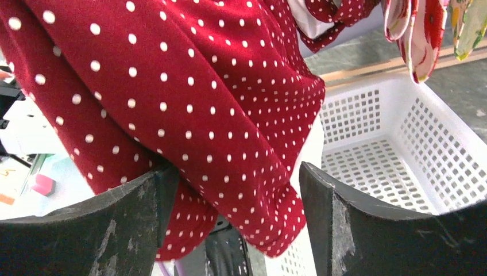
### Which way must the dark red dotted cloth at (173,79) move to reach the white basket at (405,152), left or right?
right

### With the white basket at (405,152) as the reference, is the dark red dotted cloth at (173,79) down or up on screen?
up

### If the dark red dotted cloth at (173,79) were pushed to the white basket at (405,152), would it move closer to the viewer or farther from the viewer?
farther

